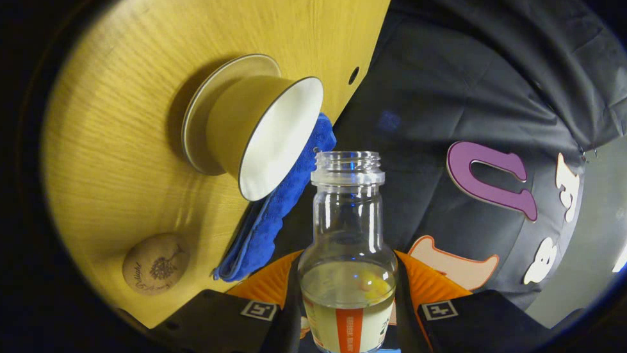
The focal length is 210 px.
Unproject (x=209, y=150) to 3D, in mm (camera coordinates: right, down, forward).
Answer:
(-68, -17, 120)

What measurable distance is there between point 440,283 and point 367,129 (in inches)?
21.15

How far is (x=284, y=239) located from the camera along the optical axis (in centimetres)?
56.4

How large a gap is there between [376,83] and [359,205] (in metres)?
0.556

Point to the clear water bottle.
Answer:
(347, 227)

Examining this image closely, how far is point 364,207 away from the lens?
0.102 meters

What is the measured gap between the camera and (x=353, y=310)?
0.089 meters

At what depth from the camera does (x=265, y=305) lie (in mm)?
74

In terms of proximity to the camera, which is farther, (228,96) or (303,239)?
(303,239)

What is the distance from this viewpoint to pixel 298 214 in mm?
566

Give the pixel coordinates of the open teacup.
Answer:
(264, 134)

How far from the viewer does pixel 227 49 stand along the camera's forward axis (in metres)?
0.097

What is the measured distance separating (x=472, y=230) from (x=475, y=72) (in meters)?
0.538

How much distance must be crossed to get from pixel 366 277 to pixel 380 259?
0.014m

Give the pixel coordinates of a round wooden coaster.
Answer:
(155, 262)

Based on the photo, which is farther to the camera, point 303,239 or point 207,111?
point 303,239

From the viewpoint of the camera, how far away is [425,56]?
43.6 centimetres

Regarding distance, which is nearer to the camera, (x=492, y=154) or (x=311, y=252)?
(x=311, y=252)

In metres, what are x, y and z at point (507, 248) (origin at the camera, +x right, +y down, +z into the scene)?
(0.612, 0.296, 0.406)

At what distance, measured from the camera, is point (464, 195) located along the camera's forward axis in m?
0.462
